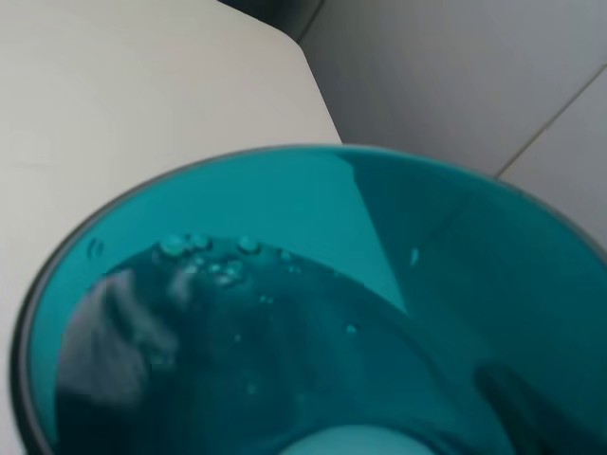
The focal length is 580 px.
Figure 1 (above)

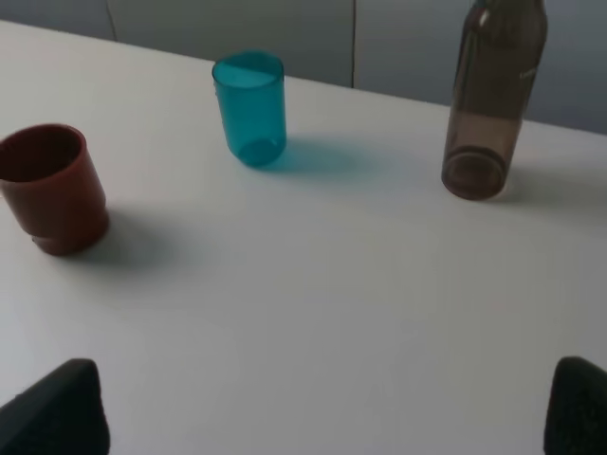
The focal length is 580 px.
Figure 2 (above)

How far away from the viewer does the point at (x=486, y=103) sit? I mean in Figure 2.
423 millimetres.

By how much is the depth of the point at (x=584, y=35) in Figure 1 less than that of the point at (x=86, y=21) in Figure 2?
443 millimetres.

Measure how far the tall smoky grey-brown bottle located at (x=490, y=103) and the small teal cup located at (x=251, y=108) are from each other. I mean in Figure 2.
188 millimetres.

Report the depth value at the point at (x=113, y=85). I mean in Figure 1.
368 millimetres.

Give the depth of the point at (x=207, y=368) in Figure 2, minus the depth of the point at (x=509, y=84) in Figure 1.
-82 millimetres.

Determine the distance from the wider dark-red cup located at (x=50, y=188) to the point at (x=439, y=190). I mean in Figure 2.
301 millimetres.

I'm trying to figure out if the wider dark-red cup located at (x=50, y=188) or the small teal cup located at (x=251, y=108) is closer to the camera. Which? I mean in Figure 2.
The wider dark-red cup.

